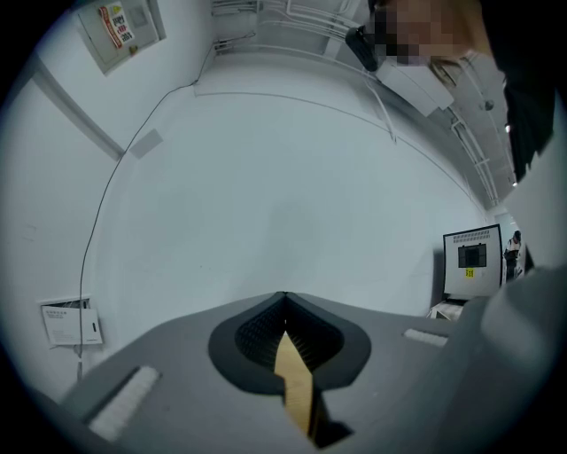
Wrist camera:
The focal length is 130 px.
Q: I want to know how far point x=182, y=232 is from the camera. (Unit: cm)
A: about 49.5 cm
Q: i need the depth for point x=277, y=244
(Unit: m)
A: about 0.534 m
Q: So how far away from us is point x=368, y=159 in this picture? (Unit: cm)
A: about 69.9 cm
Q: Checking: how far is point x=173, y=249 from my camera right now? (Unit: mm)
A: about 476 mm
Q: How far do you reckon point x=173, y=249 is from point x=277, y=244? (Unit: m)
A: about 0.454 m
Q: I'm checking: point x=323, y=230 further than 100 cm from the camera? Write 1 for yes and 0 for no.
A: 0
